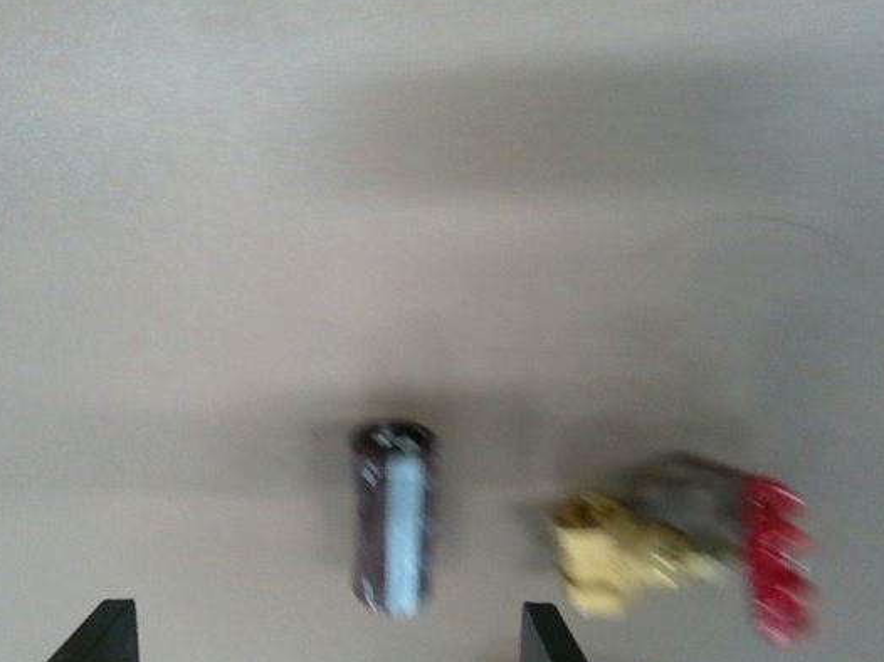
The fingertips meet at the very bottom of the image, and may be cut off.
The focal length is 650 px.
Tell me whether the capacitor seen at (395, 514) is above or below the gripper axis in the wrist view, and how far. (in centimetres)
Answer:
up: 1.8
How much more must the gripper move forward for its fingers to be level with the capacitor seen at (395, 514)? (in centimetres) Digits only.
Answer:
4.9
